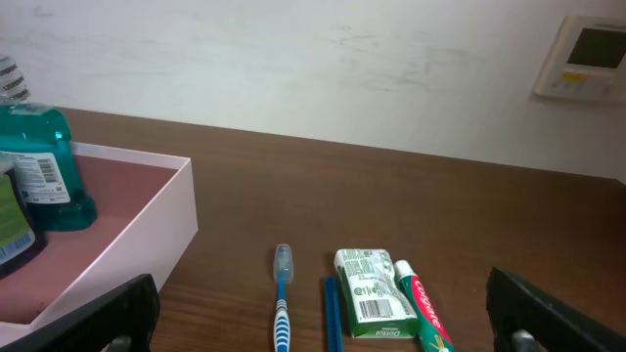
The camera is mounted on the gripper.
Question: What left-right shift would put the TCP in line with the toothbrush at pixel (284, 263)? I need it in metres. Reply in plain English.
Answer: I need to move sideways to line up with the toothbrush at pixel (284, 263), and the move is 0.026 metres left.

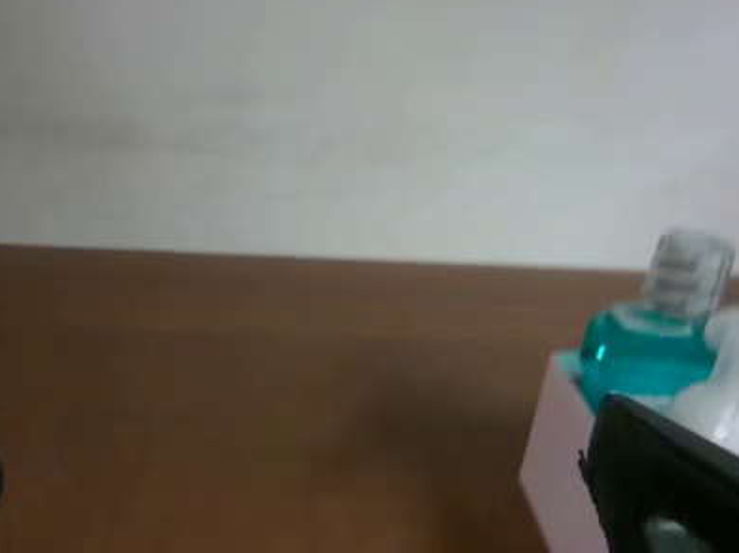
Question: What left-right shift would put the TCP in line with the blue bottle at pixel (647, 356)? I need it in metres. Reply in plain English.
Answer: I need to move sideways to line up with the blue bottle at pixel (647, 356), and the move is 0.173 metres right.

